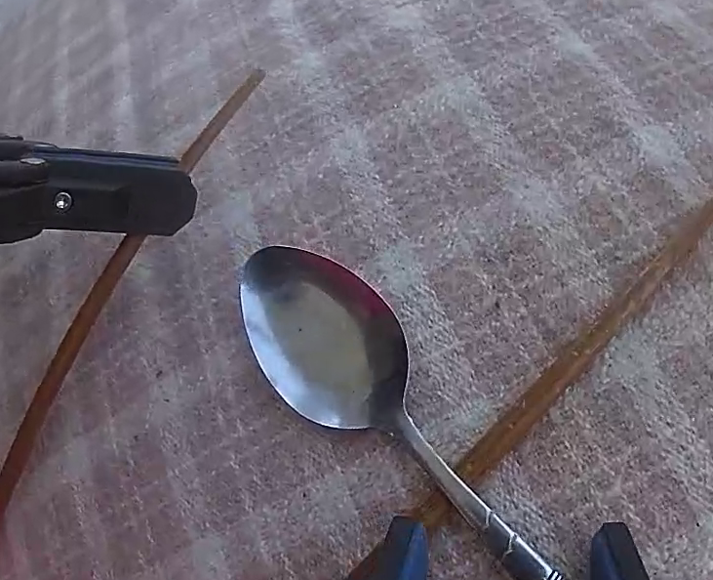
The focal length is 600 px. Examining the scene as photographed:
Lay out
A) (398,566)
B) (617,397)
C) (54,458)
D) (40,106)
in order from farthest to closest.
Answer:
(40,106)
(54,458)
(617,397)
(398,566)

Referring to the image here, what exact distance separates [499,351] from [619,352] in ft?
0.094

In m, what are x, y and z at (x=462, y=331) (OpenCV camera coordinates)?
(0.026, 0.010, 0.145)

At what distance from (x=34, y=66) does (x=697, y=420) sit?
38.1cm

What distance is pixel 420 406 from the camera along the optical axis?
0.459ft

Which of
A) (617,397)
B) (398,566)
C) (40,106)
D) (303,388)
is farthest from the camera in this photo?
(40,106)

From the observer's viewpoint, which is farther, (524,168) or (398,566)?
(524,168)

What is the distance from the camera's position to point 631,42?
6.61 inches

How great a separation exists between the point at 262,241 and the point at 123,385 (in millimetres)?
62

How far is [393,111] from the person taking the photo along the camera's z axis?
18.4 centimetres

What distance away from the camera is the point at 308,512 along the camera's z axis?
139 millimetres

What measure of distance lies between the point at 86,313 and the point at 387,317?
114 millimetres

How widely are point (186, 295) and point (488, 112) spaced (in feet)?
0.346

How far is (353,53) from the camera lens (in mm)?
204

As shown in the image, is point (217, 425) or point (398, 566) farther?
point (217, 425)

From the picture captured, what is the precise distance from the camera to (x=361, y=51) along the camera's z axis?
0.203 meters

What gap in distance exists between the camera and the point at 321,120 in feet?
0.635

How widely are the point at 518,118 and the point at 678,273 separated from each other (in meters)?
0.067

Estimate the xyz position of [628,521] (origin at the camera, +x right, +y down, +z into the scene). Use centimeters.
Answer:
(5.7, 4.9, 11.2)

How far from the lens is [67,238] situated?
219 millimetres

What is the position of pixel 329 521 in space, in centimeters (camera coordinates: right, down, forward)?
(-0.8, 5.4, 13.6)

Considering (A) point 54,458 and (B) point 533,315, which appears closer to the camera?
(B) point 533,315

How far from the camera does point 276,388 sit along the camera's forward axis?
0.487 feet
